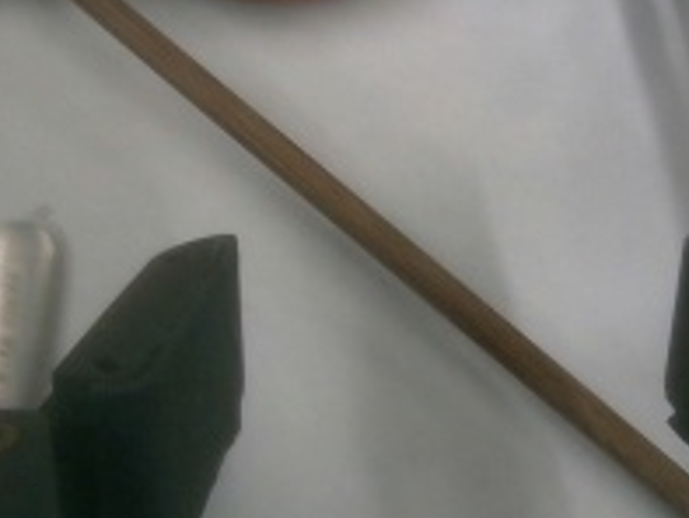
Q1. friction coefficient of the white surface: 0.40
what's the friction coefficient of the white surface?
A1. 0.40

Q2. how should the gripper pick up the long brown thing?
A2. turn to pinch across its narrow width, gently

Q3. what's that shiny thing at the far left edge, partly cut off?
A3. a silvery object with a rounded end

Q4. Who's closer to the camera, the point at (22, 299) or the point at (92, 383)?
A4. point at (92, 383)

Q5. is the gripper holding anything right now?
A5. no, its jaws are open and nothing is held between them.

